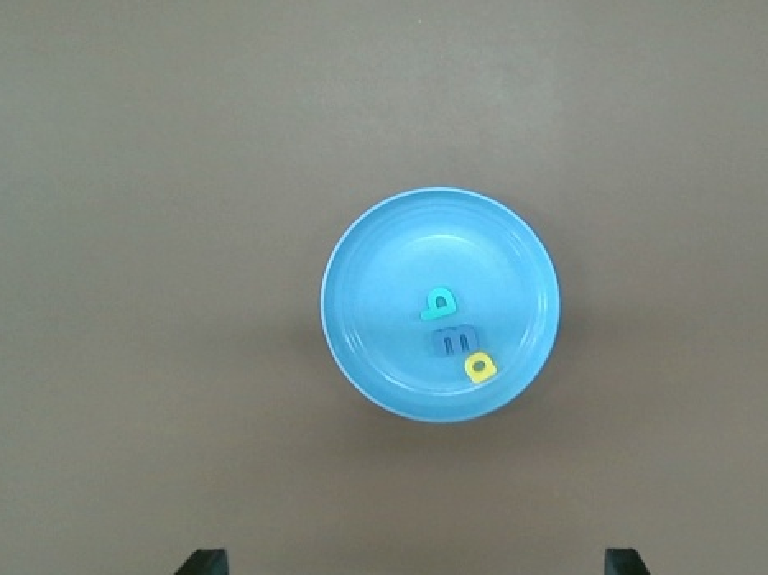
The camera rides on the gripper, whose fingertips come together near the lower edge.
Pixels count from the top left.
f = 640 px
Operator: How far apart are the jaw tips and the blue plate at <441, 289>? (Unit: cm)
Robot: I'd put it at 38.3cm.
